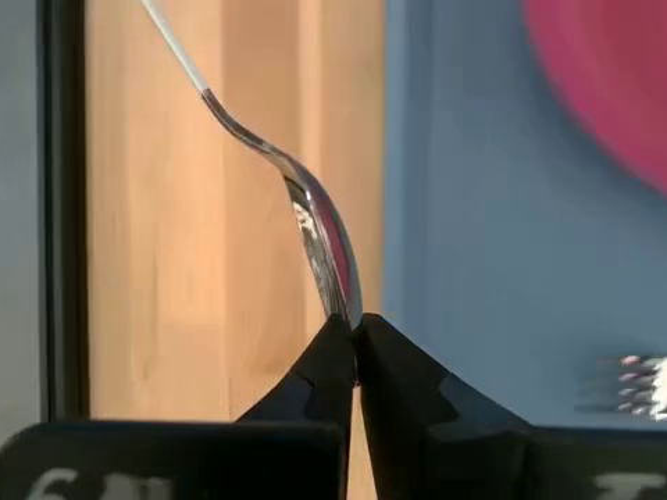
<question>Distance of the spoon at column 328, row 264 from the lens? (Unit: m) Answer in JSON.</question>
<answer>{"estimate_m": 0.115}</answer>
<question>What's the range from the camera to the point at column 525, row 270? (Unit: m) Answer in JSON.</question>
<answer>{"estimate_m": 0.222}</answer>
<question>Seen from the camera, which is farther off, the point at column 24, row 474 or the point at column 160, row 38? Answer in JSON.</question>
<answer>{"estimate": "point at column 160, row 38"}</answer>
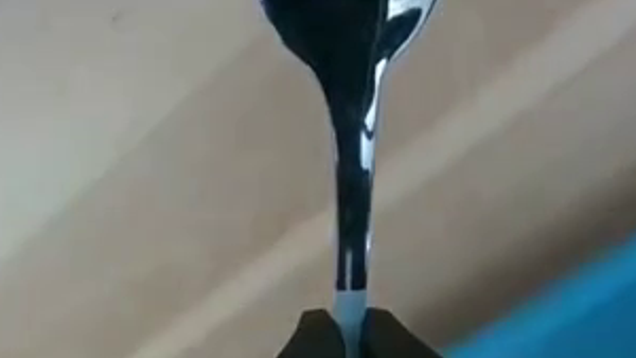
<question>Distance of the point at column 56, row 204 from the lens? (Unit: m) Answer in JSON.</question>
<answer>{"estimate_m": 0.186}</answer>
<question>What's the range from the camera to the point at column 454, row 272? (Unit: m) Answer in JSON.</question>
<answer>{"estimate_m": 0.204}</answer>
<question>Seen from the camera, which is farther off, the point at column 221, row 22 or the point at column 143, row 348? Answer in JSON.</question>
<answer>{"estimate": "point at column 143, row 348"}</answer>
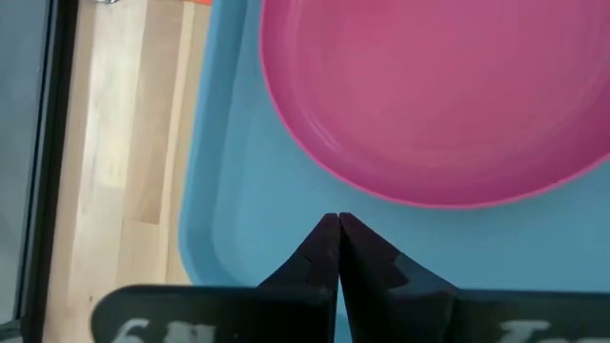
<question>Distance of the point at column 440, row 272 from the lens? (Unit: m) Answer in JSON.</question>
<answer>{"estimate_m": 0.222}</answer>
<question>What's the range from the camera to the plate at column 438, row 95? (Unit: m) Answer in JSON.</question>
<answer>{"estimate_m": 0.220}</answer>
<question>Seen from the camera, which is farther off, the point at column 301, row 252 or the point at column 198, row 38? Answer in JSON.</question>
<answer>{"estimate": "point at column 198, row 38"}</answer>
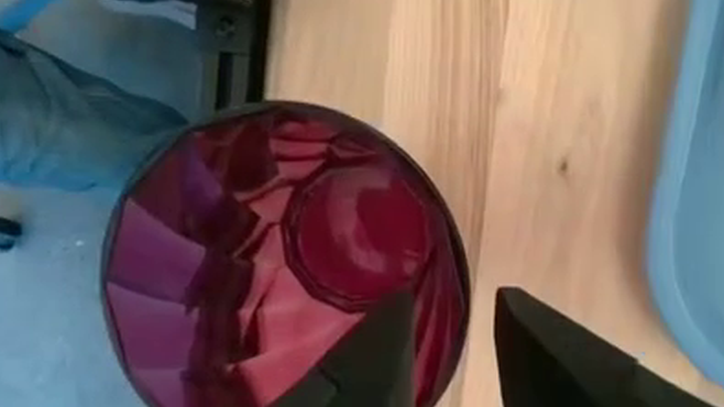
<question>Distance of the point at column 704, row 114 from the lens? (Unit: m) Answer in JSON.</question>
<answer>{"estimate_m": 0.209}</answer>
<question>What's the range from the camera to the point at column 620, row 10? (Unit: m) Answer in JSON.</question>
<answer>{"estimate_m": 0.221}</answer>
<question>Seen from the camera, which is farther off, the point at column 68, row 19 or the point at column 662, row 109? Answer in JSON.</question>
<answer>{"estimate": "point at column 68, row 19"}</answer>
